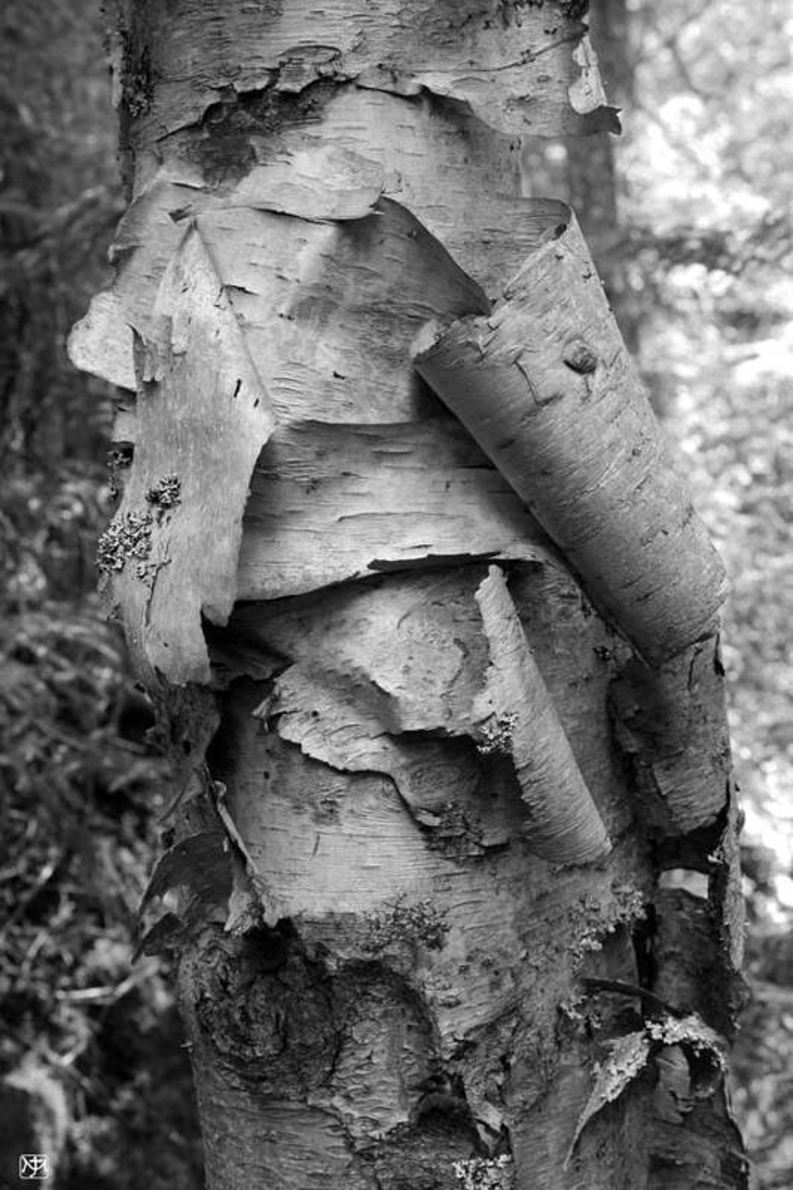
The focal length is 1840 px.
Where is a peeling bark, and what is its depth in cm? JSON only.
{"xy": [580, 444], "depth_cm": 99.3}
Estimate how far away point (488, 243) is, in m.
1.034
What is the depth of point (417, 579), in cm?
100.0
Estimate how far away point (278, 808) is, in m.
1.005
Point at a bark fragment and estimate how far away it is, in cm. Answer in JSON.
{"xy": [195, 460], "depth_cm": 97.0}
